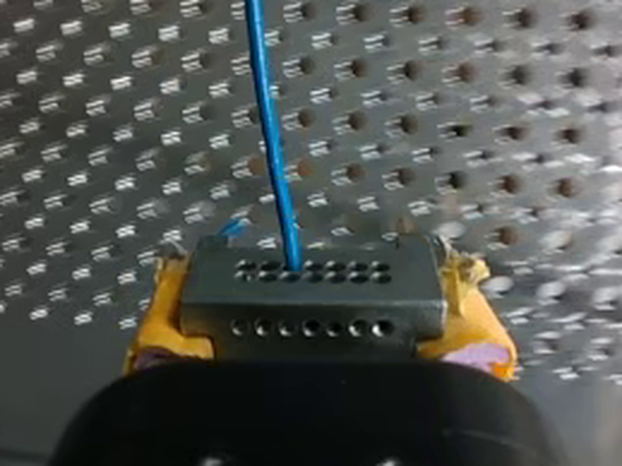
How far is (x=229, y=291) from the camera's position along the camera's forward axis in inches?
4.75

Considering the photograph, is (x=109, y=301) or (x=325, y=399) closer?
(x=325, y=399)

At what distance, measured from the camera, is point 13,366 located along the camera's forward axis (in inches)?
12.88

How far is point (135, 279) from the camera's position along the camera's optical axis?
317 mm

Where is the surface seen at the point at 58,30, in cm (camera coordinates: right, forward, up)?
(-10.3, 30.1, 8.3)

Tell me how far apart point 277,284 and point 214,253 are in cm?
1.6

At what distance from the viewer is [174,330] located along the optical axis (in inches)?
4.78

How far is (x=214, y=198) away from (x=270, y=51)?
64mm

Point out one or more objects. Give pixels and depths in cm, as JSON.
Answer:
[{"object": "tabletop", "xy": [584, 90], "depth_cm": 27.4}, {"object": "connector", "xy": [308, 279], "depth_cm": 12.4}]

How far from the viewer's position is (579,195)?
11.06 inches

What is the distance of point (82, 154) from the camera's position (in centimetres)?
30.9

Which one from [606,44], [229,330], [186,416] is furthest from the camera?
[606,44]

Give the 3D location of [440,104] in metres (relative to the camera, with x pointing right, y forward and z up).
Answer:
(0.051, 0.284, 0.050)

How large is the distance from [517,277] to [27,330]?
21.4 cm

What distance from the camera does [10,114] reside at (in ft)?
1.005

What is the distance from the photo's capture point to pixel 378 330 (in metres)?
0.120

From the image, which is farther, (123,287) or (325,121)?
(123,287)

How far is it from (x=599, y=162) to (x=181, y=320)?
0.684 feet
